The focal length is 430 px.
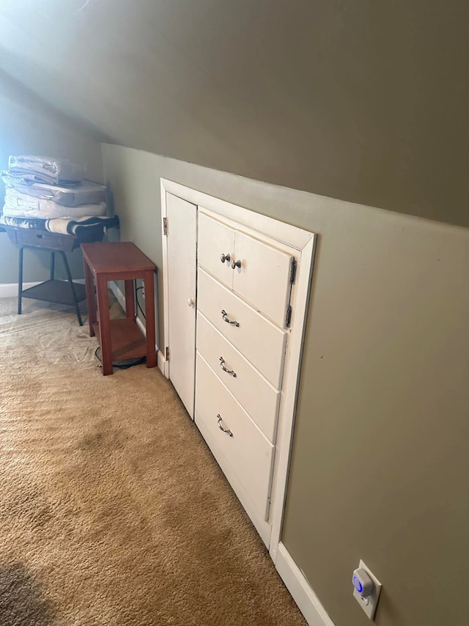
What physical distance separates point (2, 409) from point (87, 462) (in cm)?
63

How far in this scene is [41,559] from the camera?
1.44 metres

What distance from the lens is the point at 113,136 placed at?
2684mm

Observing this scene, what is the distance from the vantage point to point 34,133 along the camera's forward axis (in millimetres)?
3318

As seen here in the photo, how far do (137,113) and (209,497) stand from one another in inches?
59.9

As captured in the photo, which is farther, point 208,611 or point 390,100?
point 208,611

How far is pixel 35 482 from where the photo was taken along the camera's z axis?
1.74 m

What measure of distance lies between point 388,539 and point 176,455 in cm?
114

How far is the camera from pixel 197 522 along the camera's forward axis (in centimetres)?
160

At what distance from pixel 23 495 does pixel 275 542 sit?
984mm

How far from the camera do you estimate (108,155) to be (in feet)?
10.9

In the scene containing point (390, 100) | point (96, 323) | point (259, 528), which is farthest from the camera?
point (96, 323)

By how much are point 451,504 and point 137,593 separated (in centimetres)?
104

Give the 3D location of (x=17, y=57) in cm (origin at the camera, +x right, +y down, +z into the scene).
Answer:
(-104, -122, 208)

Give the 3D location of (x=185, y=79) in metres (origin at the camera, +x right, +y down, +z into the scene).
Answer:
(-0.12, -0.54, 1.01)

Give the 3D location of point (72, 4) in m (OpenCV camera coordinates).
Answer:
(-0.39, -0.75, 1.05)

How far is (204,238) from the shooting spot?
174 centimetres

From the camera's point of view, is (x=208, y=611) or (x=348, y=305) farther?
(x=208, y=611)

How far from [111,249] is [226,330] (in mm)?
1386

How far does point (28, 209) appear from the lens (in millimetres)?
2957

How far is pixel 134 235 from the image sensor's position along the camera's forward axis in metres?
2.91

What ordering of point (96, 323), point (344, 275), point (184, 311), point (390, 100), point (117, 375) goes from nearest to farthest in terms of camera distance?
point (390, 100)
point (344, 275)
point (184, 311)
point (117, 375)
point (96, 323)

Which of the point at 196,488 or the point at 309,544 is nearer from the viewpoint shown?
the point at 309,544
